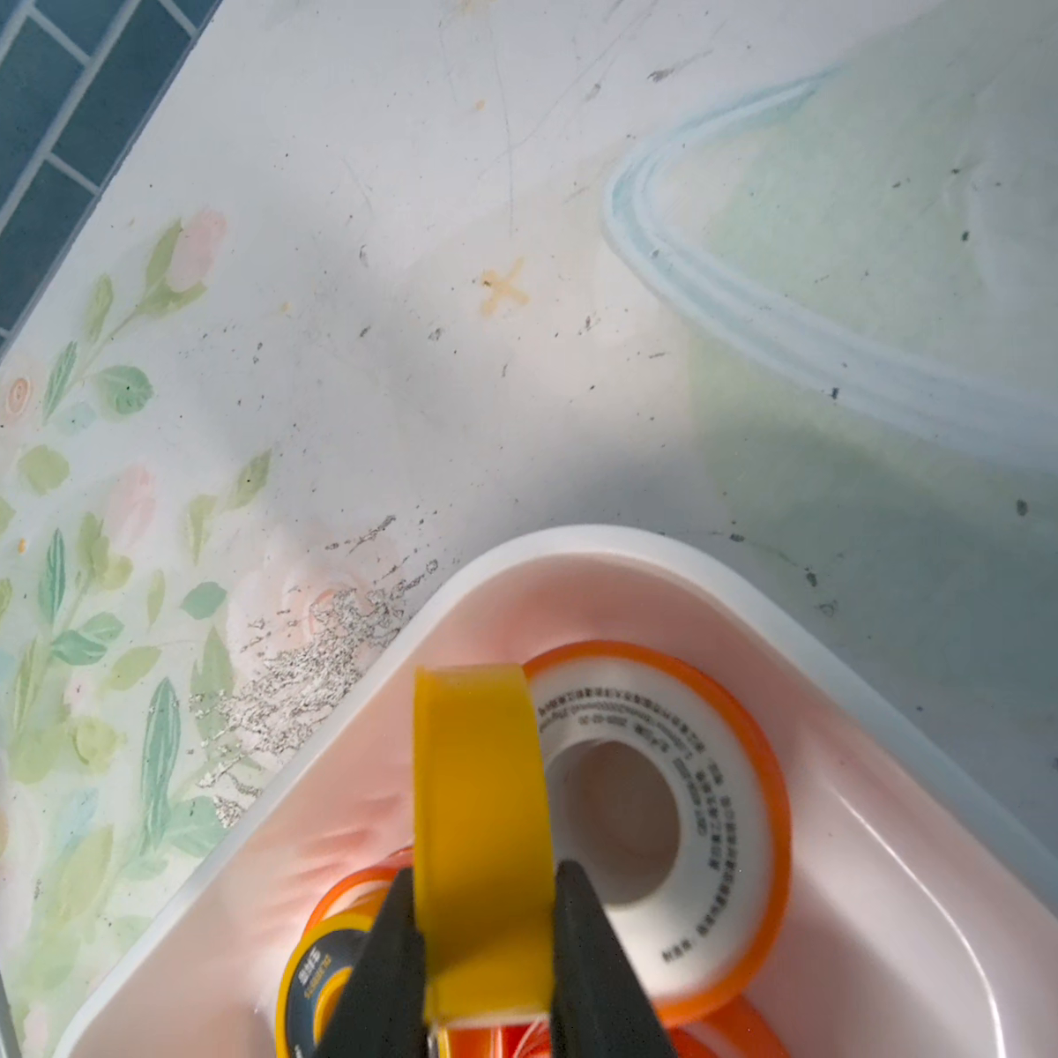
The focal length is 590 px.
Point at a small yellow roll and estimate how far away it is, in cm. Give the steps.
Pixel: (477, 780)
Opposite edges: (412, 847), (551, 840)
Apparent span = √((551 - 412)² + (847 - 840)²) = 139 px
Real span ≈ 1.8 cm
Distance = focal length × real span / apparent span = 590 × 1.8 / 139 = 7.6 cm
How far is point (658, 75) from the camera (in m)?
0.218
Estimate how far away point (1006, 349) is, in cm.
15.6
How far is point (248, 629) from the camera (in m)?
0.256
